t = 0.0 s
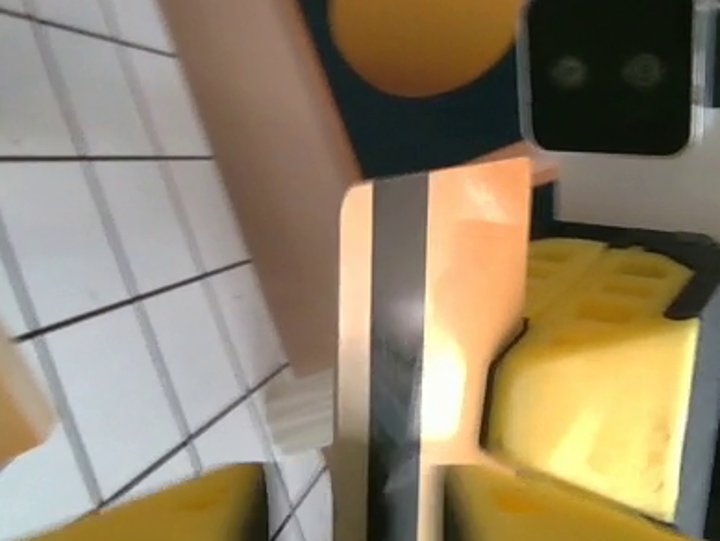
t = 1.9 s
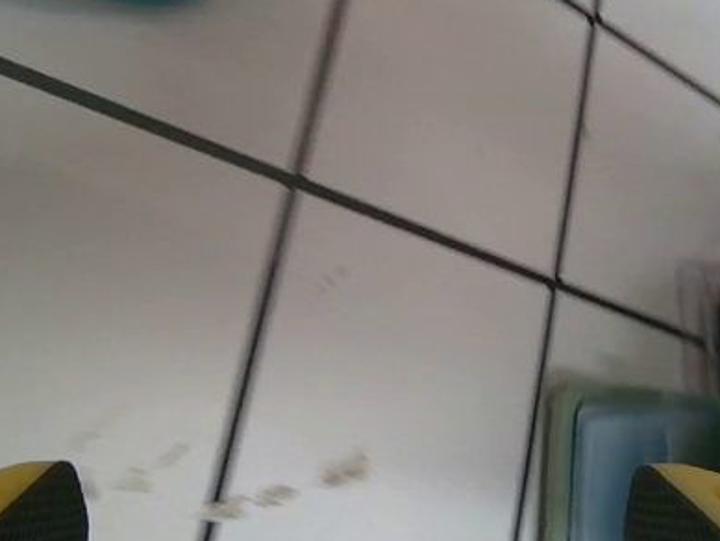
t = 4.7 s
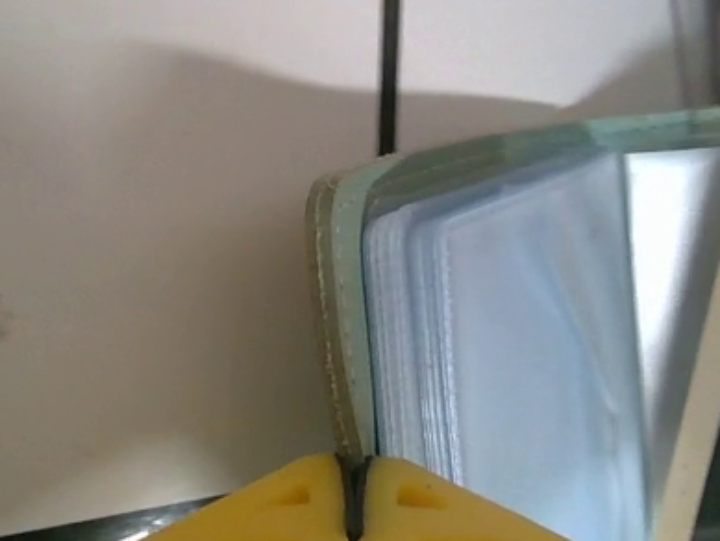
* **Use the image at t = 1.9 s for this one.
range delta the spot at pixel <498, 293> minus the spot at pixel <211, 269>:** 0.050 m.
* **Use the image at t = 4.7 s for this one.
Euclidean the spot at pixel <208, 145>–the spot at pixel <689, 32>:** 0.114 m.
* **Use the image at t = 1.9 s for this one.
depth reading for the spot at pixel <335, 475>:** 0.196 m.
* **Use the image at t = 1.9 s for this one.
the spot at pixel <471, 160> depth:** 0.227 m.
